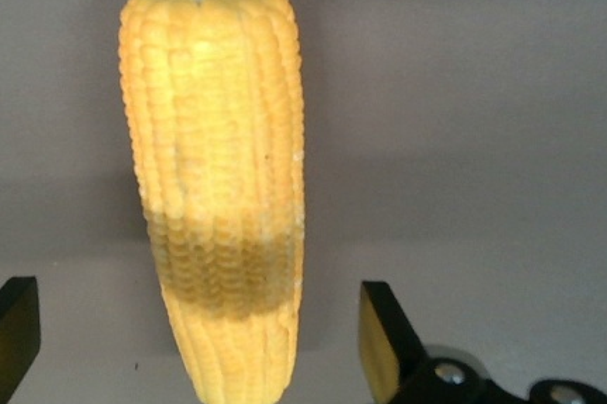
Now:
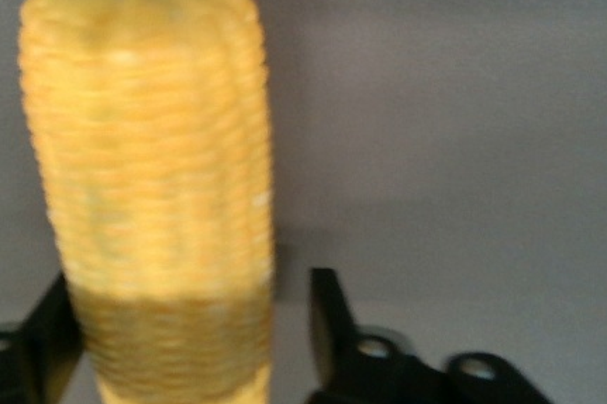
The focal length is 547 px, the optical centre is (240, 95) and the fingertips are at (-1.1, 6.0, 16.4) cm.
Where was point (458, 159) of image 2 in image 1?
[450, 126]
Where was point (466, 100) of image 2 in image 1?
[455, 79]
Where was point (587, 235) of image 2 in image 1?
[556, 187]
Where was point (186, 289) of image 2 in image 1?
[243, 221]
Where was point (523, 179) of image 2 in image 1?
[502, 142]
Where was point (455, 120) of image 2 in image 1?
[447, 95]
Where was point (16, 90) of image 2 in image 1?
[107, 76]
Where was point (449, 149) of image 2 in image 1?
[443, 118]
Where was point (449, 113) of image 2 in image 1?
[442, 89]
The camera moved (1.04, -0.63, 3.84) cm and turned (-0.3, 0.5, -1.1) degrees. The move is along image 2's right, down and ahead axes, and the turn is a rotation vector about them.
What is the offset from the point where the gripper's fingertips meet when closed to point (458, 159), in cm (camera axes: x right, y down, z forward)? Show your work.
Match in image 1: (450, 126)
Lens distortion: small
Without the rotation = (450, 126) rotated by (0.3, -0.5, 1.1) degrees = (444, 127)
Disparity in y = 127 - 159 = -32 px
Pixels from centre = 127 - 95 = 32 px
Depth = (focal length · move down - pixels from centre · move ahead) / disparity = (547 · (-0.63) - 32 · 3.84) / (-32) = (-344.61 - 122.88) / (-32) = -467.49 / (-32) = 14.6 cm
Right of the camera = (x - centre x) · depth / focal length = (458 - 240) · 14.6 / 547 = 5.8 cm
Down from the camera = (y - centre y) · depth / focal length = (159 - 95) · 14.6 / 547 = 1.7 cm
Offset = (right, down, depth) - fingertips = (5.8, 1.7, 14.6) - (-1.1, 6.0, 16.4) = (6.9, -4.3, -1.8) cm
Between the fingers? no
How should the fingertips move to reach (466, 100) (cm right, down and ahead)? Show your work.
Match in image 1: (455, 79)
Lens distortion: small
Without the rotation = (455, 79) rotated by (0.3, -0.5, 1.1) degrees = (450, 80)
Disparity in y = 80 - 100 = -20 px
Pixels from centre = 80 - 95 = -15 px
Depth = (focal length · move down - pixels from centre · move ahead) / disparity = (547 · (-0.63) - (-15) · 3.84) / (-20) = (-344.61 - (-57.6)) / (-20) = -287.01 / (-20) = 14.4 cm
Right of the camera = (x - centre x) · depth / focal length = (466 - 240) · 14.4 / 547 = 5.9 cm
Down from the camera = (y - centre y) · depth / focal length = (100 - 95) · 14.4 / 547 = 0.1 cm
Offset = (right, down, depth) - fingertips = (5.9, 0.1, 14.4) - (-1.1, 6.0, 16.4) = (7.0, -5.9, -2.0) cm
Between the fingers? no
